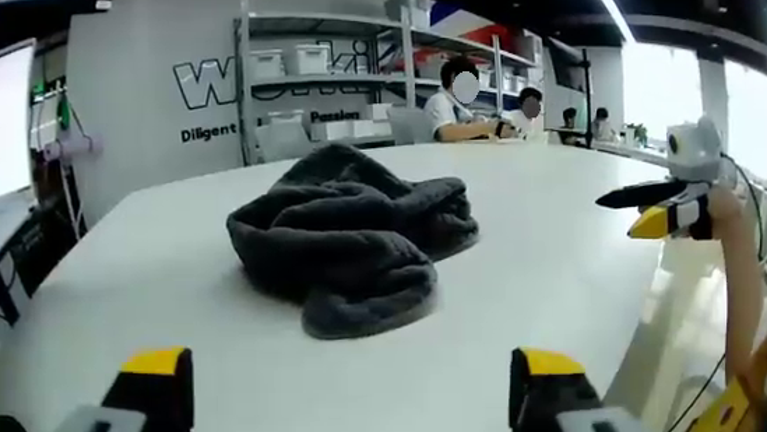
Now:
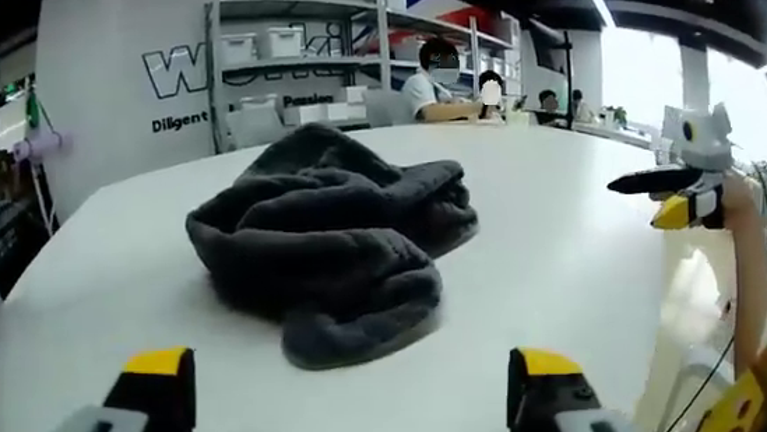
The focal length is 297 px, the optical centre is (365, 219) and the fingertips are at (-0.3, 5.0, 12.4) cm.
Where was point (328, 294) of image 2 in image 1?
[341, 280]
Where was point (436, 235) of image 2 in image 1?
[438, 241]
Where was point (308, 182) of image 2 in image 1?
[329, 192]
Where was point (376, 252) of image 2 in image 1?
[381, 249]
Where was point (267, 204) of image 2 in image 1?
[296, 209]
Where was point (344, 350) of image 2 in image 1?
[352, 324]
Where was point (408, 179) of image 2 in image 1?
[416, 193]
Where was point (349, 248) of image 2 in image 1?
[361, 244]
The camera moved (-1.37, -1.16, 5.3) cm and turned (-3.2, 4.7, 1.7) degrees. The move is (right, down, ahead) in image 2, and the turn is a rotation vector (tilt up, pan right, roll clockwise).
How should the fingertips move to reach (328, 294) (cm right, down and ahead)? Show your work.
Match in image 1: (341, 280)
Lens distortion: small
Corrected for the turn = (341, 280) rotated by (3.2, -4.7, -1.7) degrees = (318, 264)
Parallax in y = 264 − 294 = -30 px
Pixels from centre = 264 − 219 = 45 px
Depth = (focal length × move down − pixels from centre × move ahead) ÷ parallax = (297 × (-1.16) − 45 × 5.3) ÷ (-30) = (-344.52 − 238.5) ÷ (-30) = -583.02 ÷ (-30) = 19.4 cm
Right of the camera ≈ -2.5 cm
Down from the camera ≈ 5.1 cm
Offset = (right, down, depth) − fingertips = (-2.5, 5.1, 19.4) − (-0.3, 5.0, 12.4) = (-2.2, 0.1, 7.0) cm
If I closed now, would that point be between the fingertips? no
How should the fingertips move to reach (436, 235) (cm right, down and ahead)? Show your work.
Match in image 1: (438, 241)
Lens distortion: small
Corrected for the turn = (438, 241) rotated by (3.2, -4.7, -1.7) degrees = (413, 222)
Parallax in x = 413 − 436 = -23 px
Pixels from centre = 413 − 365 = 48 px
Depth = (focal length × move right − pixels from centre × move ahead) ÷ parallax = (297 × (-1.37) − 48 × 5.3) ÷ (-23) = (-406.89 − 254.4) ÷ (-23) = -661.29 ÷ (-23) = 28.8 cm
Right of the camera = (x − centre x) × depth ÷ focal length = (436 − 365) × 28.8 ÷ 297 = 6.9 cm
Down from the camera = (y − centre y) × depth ÷ focal length = (235 − 219) × 28.8 ÷ 297 = 1.6 cm
Offset = (right, down, depth) − fingertips = (6.9, 1.6, 28.8) − (-0.3, 5.0, 12.4) = (7.2, -3.4, 16.4) cm
If I closed now, would that point be between the fingertips? no
